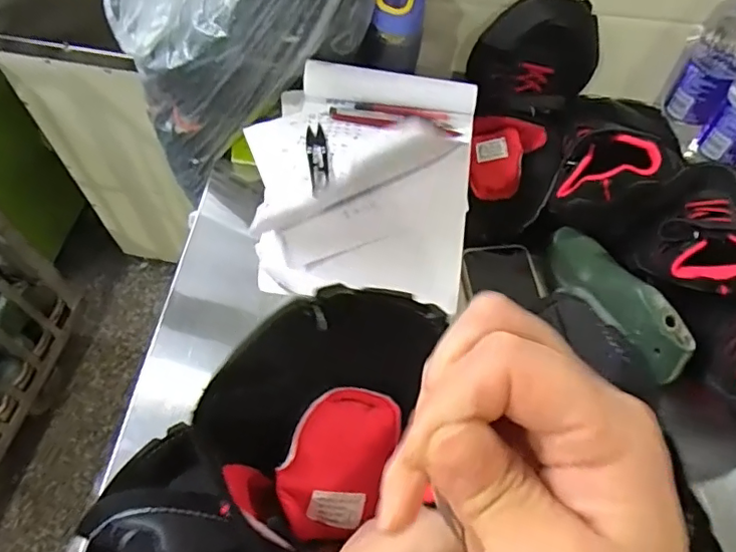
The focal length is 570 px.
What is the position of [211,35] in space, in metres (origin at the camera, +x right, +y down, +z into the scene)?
(-0.159, -0.243, 0.576)

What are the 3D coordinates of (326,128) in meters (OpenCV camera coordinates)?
(-0.045, -0.162, 0.628)

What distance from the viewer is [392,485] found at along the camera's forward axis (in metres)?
0.166

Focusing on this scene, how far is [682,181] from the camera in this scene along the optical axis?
23.21 inches

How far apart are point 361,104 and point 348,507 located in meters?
0.449

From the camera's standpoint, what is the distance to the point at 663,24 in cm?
67.0

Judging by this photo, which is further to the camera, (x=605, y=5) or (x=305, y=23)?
(x=605, y=5)

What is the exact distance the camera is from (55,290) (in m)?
1.204

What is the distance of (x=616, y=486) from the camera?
137 millimetres

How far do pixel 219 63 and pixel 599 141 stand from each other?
1.365 ft

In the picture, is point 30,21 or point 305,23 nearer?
point 305,23

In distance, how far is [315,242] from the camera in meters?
0.560

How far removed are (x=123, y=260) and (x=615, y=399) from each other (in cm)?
159.0

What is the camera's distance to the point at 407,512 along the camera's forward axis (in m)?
0.165

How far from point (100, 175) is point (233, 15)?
2.606 feet

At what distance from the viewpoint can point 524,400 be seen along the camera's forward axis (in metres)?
0.144

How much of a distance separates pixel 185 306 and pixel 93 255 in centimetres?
101.8

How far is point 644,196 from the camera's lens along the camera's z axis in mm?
610

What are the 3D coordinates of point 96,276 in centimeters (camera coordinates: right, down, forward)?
(-71.7, 0.1, 150.6)

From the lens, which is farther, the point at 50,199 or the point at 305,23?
the point at 50,199

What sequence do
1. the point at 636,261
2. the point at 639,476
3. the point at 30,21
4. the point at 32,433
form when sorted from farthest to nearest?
the point at 32,433 → the point at 30,21 → the point at 636,261 → the point at 639,476

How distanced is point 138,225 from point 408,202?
3.152 feet

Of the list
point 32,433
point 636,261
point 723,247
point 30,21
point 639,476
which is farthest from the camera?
point 32,433
